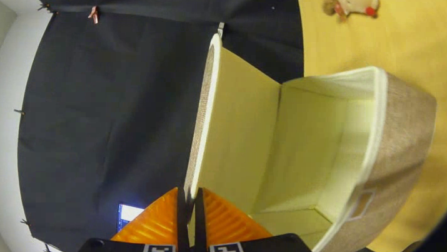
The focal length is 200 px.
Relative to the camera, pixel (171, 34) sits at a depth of 89.3 centimeters.
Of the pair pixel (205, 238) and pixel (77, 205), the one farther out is pixel (77, 205).
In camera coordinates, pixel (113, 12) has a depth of 87.5 centimeters.
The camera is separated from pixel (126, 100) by 89.7 centimeters.
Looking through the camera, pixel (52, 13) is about 85.3 centimeters away.
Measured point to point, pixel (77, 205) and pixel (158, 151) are 66.8 centimeters apart.
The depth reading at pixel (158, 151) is 90.4 centimeters.
